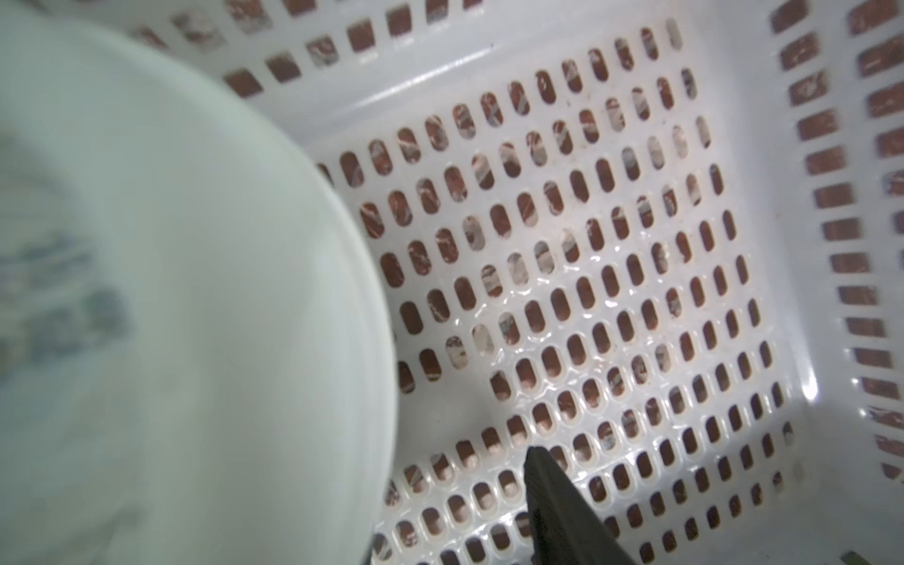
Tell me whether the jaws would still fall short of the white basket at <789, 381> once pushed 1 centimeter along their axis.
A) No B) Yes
B
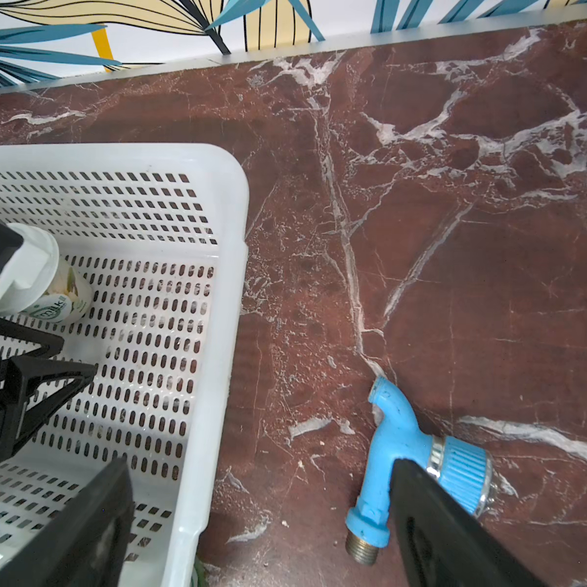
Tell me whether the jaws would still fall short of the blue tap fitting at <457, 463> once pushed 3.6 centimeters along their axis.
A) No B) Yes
B
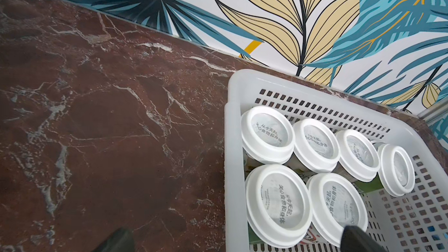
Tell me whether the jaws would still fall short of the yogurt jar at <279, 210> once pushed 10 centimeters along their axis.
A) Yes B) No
B
